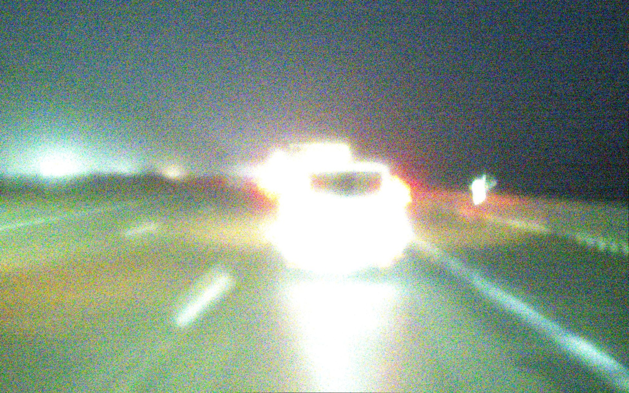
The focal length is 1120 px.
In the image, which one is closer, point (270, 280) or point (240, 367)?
point (240, 367)

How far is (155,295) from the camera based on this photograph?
14652 mm

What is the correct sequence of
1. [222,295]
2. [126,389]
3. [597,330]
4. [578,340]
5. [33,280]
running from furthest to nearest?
[33,280]
[222,295]
[597,330]
[578,340]
[126,389]

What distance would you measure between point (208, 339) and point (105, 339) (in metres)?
0.98

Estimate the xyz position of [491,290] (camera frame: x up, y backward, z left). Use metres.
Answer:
(-1.42, -16.31, -2.60)

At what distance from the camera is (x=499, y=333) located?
10960mm

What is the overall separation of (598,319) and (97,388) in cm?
673

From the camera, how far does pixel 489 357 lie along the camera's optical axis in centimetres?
960

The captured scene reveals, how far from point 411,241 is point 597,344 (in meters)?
5.82

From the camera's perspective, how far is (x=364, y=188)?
15891 millimetres

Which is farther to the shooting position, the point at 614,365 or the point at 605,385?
the point at 614,365

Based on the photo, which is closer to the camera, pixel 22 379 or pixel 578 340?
pixel 22 379

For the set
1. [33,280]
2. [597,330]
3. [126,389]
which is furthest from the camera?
[33,280]

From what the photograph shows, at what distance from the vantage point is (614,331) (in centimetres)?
1136

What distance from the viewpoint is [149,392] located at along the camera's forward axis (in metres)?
8.09

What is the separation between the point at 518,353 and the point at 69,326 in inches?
177

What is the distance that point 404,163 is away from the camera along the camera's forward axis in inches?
633

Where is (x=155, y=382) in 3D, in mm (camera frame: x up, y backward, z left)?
(-1423, -8479, 1189)

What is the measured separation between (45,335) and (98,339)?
0.52 m

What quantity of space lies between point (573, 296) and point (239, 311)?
4799 mm

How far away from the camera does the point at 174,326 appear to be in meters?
11.4

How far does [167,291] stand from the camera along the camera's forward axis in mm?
14979

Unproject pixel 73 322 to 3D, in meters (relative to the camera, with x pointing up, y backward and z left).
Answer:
(-1.38, -12.04, 2.56)
